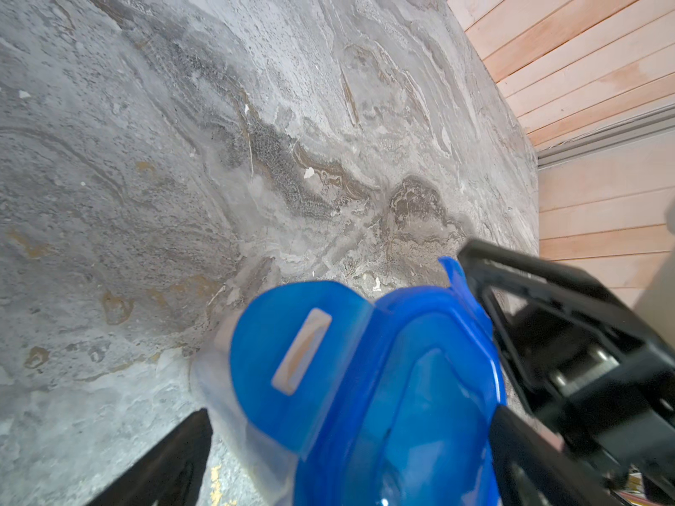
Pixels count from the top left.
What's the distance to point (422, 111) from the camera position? 36.1 cm
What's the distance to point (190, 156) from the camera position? 18.3 cm
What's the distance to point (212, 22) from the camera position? 20.1 cm
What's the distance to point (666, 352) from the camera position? 10.2 cm
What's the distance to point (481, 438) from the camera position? 9.8 cm
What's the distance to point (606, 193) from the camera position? 62.4 cm
